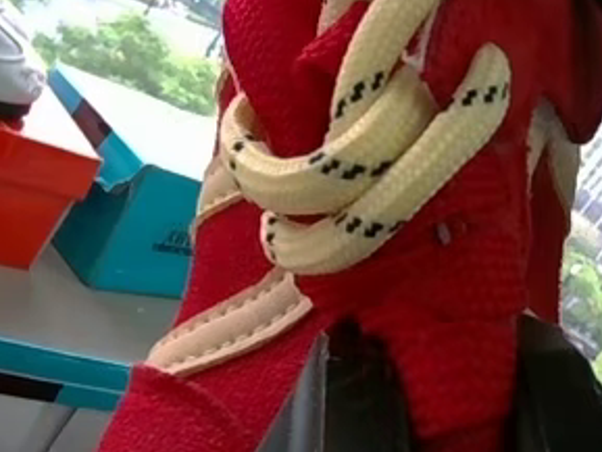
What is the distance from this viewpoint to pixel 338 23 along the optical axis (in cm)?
9.3

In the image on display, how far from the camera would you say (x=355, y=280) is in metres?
0.086

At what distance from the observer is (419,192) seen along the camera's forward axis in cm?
7.8

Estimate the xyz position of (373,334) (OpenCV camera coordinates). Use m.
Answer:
(0.007, 0.011, 0.083)

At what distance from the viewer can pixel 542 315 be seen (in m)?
0.101

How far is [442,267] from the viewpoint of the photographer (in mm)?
80

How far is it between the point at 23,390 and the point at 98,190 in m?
0.266

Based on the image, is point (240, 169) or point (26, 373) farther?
point (26, 373)

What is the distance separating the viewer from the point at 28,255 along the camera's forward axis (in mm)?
507

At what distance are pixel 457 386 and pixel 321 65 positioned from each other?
4.0 cm

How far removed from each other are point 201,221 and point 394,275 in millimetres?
53

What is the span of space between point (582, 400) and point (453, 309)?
0.016m

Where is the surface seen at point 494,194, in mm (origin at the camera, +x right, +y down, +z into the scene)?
(19, -3, 80)

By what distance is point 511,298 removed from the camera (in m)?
0.078

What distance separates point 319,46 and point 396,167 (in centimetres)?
2.2

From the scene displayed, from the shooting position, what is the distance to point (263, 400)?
9.8 centimetres

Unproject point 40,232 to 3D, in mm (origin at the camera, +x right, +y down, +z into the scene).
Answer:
(-154, 5, 501)

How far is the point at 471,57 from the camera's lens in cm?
8.1

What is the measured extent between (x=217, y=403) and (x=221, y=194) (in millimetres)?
35
